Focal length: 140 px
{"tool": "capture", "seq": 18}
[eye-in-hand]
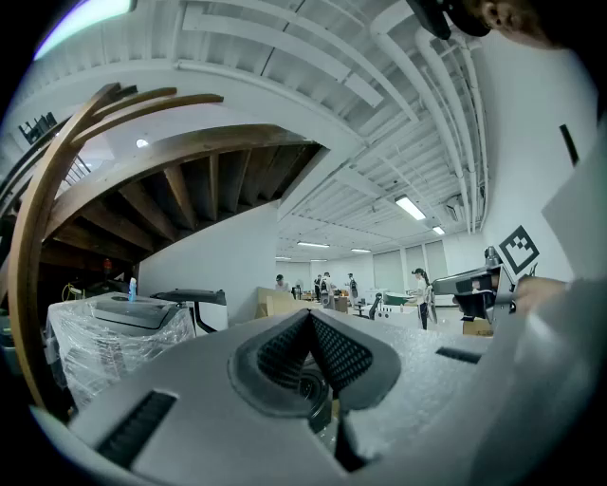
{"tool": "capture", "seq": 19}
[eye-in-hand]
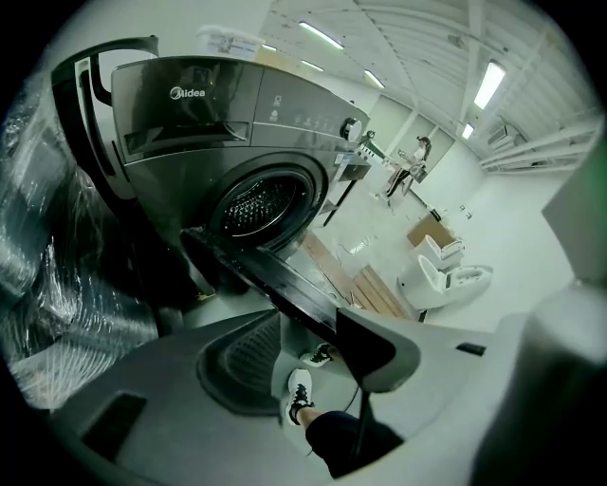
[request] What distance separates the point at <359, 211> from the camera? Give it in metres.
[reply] 2.23 m
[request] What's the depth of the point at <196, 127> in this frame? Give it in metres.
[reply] 0.14 m
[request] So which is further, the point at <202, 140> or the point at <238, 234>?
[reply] The point at <238, 234>
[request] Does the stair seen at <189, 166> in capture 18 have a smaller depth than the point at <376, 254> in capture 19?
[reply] Yes
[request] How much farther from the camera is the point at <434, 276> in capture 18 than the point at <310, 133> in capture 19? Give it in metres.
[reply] 3.87 m
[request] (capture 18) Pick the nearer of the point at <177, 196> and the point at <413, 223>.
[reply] The point at <177, 196>
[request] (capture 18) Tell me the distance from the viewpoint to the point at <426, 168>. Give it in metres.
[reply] 1.49 m
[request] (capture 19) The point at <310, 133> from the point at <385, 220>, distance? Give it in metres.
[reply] 2.59 m
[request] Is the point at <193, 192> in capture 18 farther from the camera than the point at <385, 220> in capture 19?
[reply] No
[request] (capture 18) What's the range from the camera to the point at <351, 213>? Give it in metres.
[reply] 2.87 m
